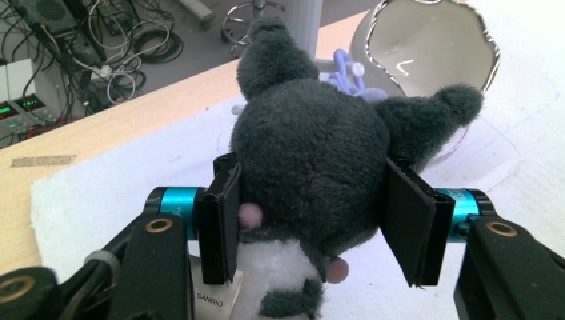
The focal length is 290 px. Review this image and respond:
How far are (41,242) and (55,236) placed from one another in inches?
0.44

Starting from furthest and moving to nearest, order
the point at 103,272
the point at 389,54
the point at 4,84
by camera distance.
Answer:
the point at 4,84 > the point at 389,54 > the point at 103,272

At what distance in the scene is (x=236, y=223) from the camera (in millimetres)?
82

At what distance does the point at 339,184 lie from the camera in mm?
82

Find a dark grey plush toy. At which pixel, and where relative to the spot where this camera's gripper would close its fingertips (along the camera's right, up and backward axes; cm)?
(313, 146), offset (-0.1, 1.1, 3.2)

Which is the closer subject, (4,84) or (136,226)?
(136,226)

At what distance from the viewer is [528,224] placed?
272 millimetres

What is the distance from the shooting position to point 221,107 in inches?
13.36

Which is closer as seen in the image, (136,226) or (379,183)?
(136,226)

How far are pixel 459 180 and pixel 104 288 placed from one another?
320mm

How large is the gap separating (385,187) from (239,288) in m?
0.052

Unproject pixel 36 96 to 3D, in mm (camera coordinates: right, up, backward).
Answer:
(-874, 225, -1018)

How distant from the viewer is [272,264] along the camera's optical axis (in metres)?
0.076

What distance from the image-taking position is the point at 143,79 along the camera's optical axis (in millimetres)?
1225

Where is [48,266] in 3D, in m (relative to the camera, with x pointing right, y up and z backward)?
(-0.201, -0.091, -0.247)

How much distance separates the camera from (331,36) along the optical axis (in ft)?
1.379

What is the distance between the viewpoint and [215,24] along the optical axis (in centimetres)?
141.3

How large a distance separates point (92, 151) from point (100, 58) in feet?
3.848

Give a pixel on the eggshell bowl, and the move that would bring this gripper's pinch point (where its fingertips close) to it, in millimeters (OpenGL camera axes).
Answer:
(433, 54), offset (156, 124, -203)
